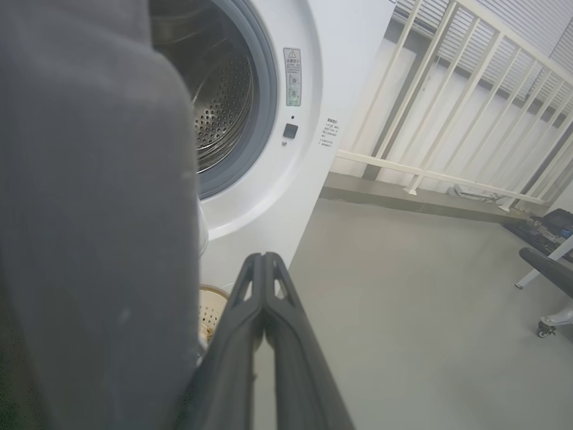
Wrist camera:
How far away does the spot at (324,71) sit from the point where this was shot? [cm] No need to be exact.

44

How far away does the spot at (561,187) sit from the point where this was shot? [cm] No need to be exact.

201

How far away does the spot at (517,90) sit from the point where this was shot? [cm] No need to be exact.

150

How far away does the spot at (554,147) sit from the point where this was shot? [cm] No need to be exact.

185

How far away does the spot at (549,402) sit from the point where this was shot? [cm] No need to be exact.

80

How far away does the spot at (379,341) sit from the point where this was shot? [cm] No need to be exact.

80

